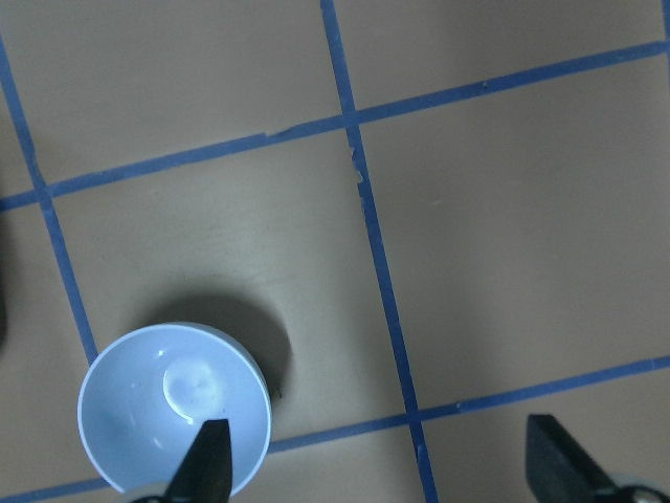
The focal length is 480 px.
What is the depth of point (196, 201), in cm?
36.6
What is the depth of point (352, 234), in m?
0.369
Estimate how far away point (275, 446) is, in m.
0.395
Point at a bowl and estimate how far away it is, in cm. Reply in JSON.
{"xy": [169, 377], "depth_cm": 38.3}
